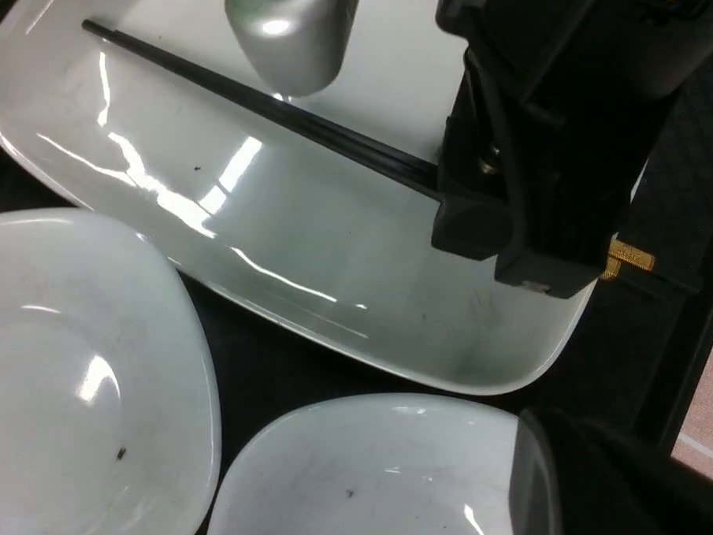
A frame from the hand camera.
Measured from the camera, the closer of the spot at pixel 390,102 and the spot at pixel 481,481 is the spot at pixel 481,481.
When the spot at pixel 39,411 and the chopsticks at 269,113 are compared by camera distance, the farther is the chopsticks at 269,113.
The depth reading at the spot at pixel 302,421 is 22.7 centimetres.
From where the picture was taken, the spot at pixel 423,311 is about 26.8 centimetres away.
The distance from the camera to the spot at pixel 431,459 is 24.8 centimetres.
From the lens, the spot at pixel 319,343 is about 25.7 centimetres away.
